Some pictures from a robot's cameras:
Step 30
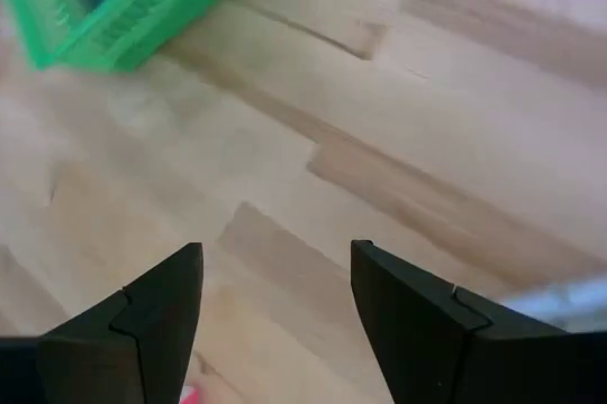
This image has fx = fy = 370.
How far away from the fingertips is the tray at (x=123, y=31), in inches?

5.4

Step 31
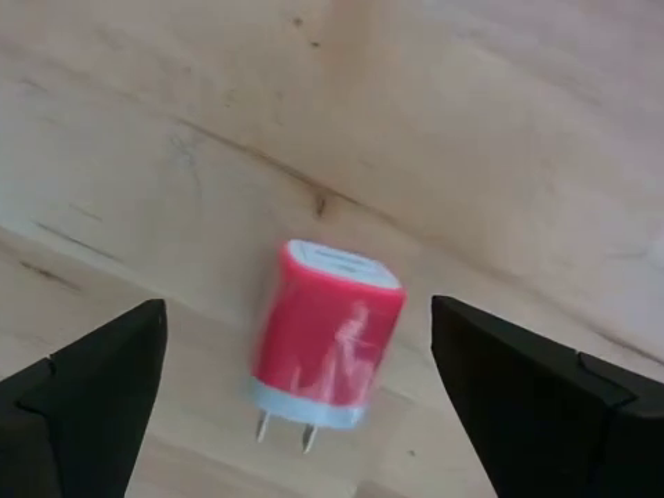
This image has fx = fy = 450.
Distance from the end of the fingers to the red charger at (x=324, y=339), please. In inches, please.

0.3

